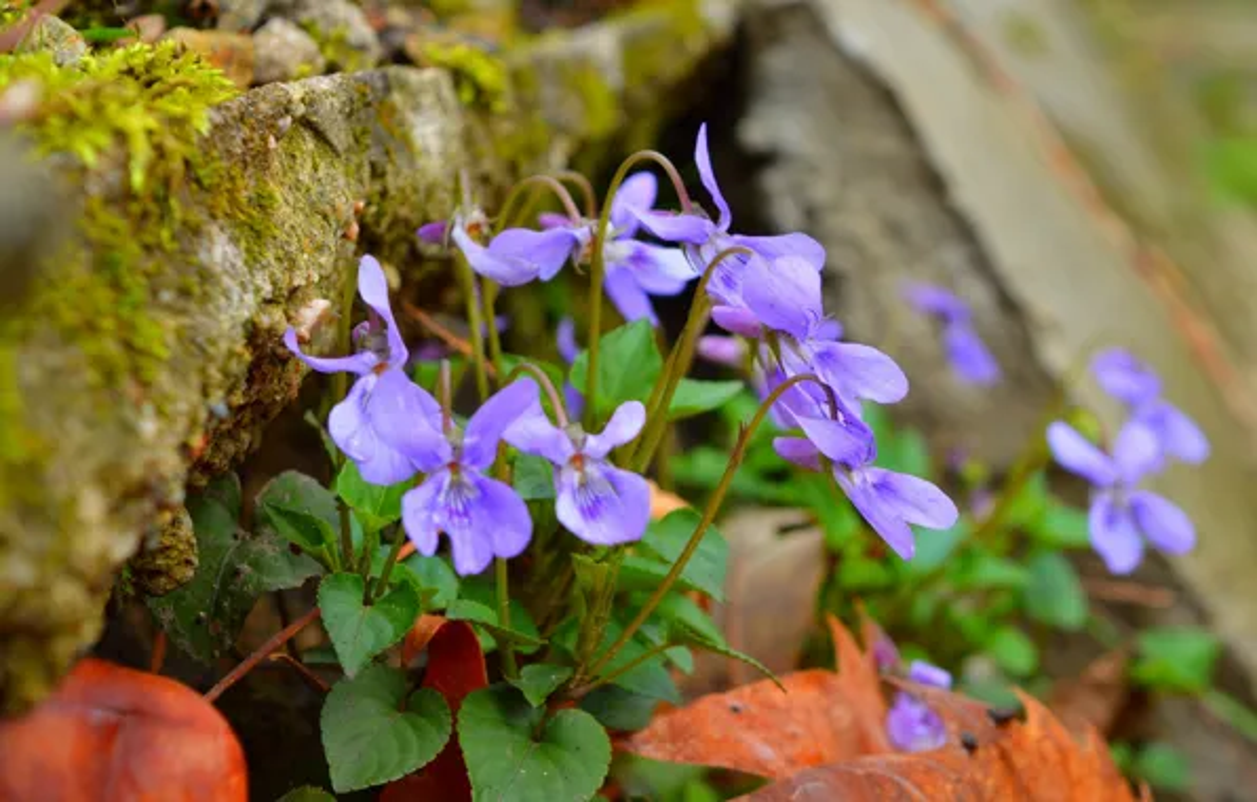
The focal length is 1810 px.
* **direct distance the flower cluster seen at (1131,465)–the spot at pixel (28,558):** 19.0 cm
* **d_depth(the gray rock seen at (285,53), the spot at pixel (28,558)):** 8.3 cm
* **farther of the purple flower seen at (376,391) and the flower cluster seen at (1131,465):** the flower cluster
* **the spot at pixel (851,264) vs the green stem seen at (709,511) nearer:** the green stem seen at (709,511)
